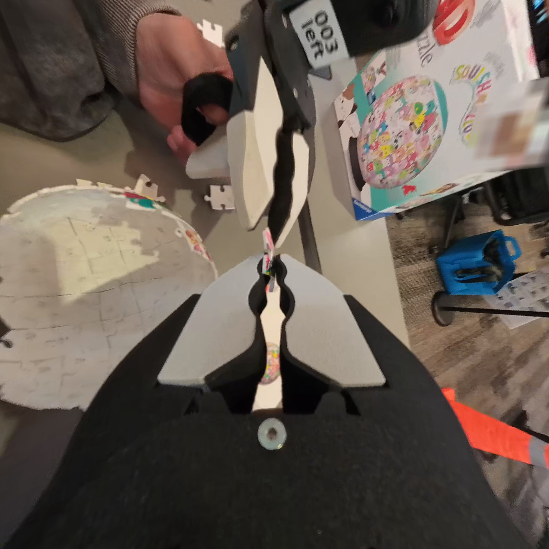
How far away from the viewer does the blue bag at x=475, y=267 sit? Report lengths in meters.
1.457 m
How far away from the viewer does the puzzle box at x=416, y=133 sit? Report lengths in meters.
0.265 m
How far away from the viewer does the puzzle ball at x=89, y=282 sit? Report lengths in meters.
0.187 m
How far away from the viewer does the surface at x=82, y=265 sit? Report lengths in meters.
0.182 m
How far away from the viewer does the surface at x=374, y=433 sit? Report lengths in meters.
0.049 m
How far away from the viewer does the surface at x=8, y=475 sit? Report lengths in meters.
0.164 m
